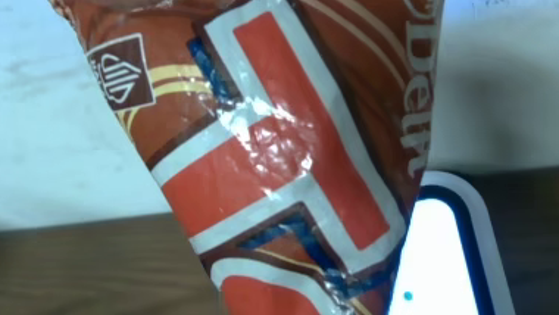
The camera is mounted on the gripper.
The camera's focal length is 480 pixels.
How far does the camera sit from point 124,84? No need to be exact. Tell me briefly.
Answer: Its depth is about 65mm.
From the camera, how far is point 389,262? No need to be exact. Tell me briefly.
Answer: 63mm from the camera.
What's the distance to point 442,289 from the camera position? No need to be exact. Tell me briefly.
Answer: The camera is 186mm from point 442,289.
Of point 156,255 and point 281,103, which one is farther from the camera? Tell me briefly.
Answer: Looks like point 156,255.
